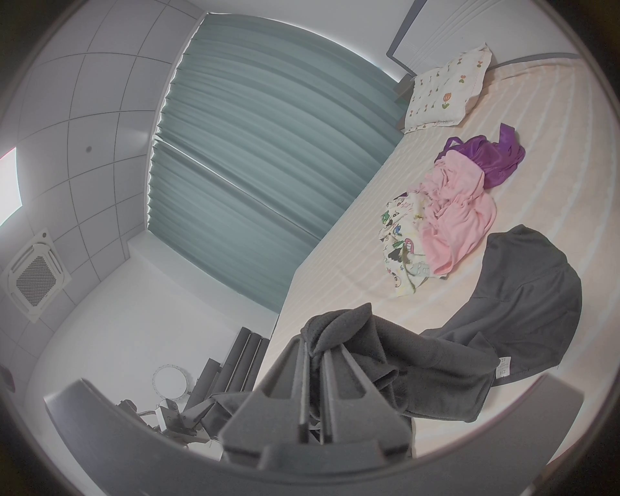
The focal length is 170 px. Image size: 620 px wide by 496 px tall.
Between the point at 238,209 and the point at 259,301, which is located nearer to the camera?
the point at 238,209

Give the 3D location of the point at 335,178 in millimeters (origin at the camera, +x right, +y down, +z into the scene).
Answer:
(254, -666, 1511)

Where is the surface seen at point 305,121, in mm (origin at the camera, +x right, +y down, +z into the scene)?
(-30, -1127, 1278)

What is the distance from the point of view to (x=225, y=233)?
204.4 centimetres

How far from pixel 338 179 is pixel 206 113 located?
1.574 metres

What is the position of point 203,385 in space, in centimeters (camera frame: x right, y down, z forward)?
(-130.2, 168.2, 148.4)

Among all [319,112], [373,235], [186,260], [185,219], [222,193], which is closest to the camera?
[373,235]

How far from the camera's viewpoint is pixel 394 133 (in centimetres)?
121.9

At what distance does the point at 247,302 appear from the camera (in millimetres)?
2605

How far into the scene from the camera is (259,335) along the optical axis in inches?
92.32

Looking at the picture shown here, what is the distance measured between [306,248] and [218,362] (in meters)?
2.031

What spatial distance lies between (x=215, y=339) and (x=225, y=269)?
1062mm

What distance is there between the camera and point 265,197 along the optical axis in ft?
5.625

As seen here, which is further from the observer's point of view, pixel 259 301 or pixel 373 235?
pixel 259 301

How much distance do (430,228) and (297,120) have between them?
1.516m

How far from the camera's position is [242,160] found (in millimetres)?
1531

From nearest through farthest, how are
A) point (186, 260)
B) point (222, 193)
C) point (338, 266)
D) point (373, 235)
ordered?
point (373, 235) < point (338, 266) < point (222, 193) < point (186, 260)

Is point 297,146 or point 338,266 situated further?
point 297,146

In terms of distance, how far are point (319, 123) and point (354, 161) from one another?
1.534 feet

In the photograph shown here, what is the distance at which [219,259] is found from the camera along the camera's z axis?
7.564 ft

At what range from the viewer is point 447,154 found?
0.316 m

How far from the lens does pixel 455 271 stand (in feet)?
0.865

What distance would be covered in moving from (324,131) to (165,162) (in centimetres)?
202.5
